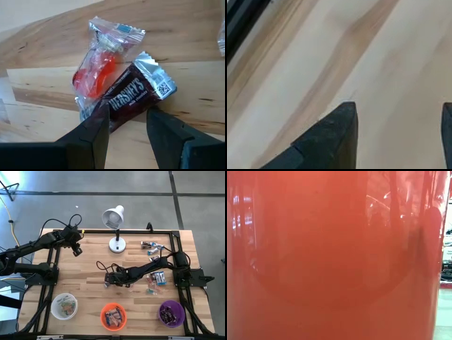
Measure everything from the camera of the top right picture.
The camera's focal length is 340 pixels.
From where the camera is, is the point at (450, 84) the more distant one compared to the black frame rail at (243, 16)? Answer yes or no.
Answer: no
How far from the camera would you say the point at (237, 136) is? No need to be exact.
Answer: 288 mm
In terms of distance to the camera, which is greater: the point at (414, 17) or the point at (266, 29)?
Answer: the point at (266, 29)
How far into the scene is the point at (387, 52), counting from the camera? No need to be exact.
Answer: 255 mm
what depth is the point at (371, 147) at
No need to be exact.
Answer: 252 mm
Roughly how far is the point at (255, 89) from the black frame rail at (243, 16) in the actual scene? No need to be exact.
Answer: 60 mm
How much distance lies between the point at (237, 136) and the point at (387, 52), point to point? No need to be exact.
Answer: 139 mm
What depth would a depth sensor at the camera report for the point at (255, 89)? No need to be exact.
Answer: 288 mm
